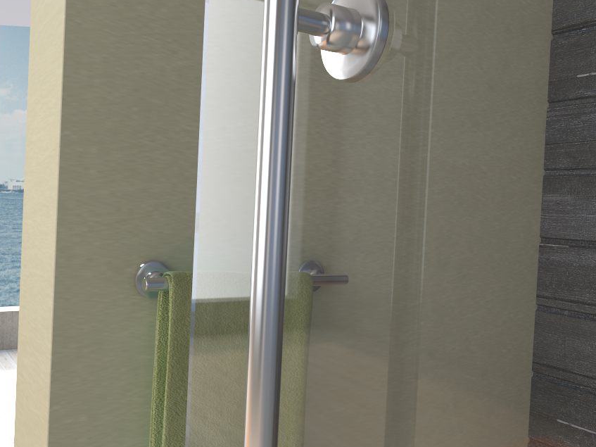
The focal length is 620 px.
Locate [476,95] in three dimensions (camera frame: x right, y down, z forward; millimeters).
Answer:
(69, -49, 243)

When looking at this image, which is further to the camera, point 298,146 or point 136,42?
point 136,42

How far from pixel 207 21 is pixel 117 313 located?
42 cm

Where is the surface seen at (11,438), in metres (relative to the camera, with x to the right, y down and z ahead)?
(-1.23, 0.92, 2.64)

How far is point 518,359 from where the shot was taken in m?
0.22

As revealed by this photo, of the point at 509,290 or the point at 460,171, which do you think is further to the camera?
the point at 460,171

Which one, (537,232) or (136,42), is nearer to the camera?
(537,232)

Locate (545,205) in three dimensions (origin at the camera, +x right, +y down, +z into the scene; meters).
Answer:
(0.08, -0.01, 0.22)

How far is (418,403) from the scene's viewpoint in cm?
26

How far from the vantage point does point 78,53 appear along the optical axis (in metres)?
0.70

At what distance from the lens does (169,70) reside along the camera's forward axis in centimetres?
76

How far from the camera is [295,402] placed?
0.34m

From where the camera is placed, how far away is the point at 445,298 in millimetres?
252

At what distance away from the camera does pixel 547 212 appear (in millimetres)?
216

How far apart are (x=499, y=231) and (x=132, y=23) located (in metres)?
0.61

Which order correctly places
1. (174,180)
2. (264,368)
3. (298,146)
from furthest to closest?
1. (174,180)
2. (298,146)
3. (264,368)

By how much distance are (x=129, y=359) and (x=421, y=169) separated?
1.89 ft

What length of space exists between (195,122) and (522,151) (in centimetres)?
60

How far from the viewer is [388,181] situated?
282mm

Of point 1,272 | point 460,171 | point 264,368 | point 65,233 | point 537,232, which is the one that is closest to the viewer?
point 537,232

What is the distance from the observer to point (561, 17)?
214mm

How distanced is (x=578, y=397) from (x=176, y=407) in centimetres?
58

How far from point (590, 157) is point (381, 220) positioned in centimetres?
10
